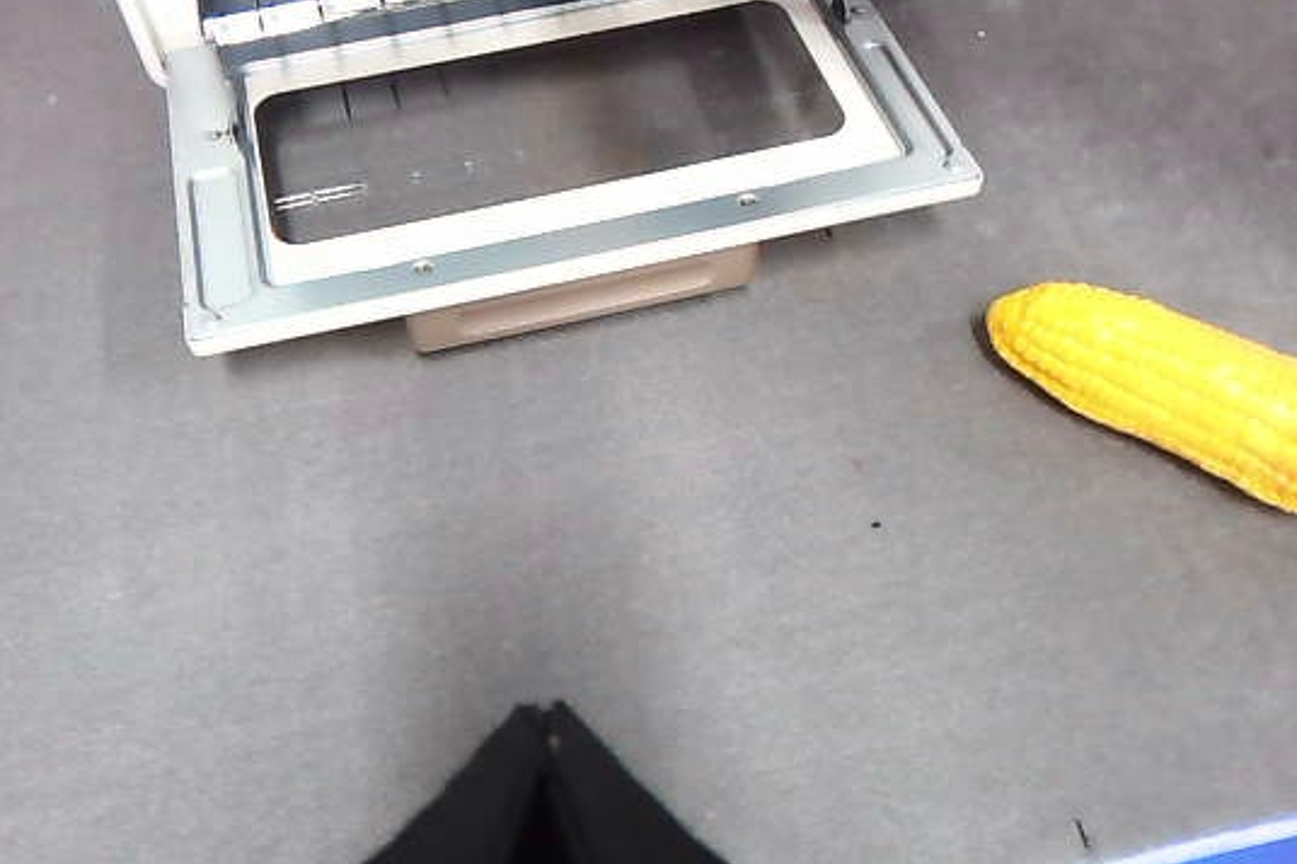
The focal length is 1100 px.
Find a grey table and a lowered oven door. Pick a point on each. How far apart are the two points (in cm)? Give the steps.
Grey table: at (112, 611), depth: about 38.4 cm
Lowered oven door: at (548, 250), depth: about 38.9 cm
Difference across the image: about 19.8 cm
Depth difference = 38.9 - 38.4 = 0.5 cm
Total distance = sqrt(difference across the image^2 + depth difference^2) = sqrt(19.8^2 + 0.5^2) = 19.8 cm
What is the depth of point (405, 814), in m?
0.345
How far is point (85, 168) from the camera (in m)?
0.488
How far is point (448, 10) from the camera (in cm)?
47.0
